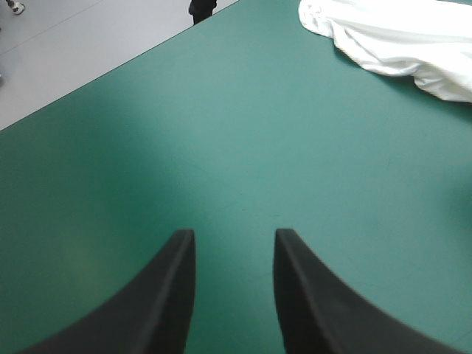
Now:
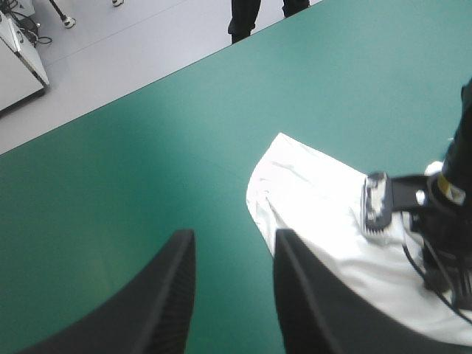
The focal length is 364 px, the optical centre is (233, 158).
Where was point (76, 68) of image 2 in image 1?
[29, 58]
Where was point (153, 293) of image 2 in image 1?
on the gripper
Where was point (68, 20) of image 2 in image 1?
[16, 6]
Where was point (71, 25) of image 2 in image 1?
[20, 11]
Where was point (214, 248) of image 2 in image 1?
hidden
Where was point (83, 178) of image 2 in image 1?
[38, 183]
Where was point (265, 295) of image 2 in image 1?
[239, 292]
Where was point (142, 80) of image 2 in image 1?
[102, 67]
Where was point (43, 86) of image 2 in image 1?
out of view
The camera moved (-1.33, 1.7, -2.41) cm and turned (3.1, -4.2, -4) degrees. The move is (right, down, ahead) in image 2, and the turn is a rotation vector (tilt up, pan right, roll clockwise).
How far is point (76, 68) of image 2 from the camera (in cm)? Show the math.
Match in image 1: (29, 58)
Lens distortion: small
Corrected for the turn = (29, 58) rotated by (-3.1, 4.2, 4) degrees = (72, 70)
Shift in x = 72 - 76 = -4 px, too small to triangulate
Depth ≈ 237.9 cm
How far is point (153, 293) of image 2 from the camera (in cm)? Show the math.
Match in image 1: it moves with the camera, so can't triangulate
Depth ≈ 7.9 cm
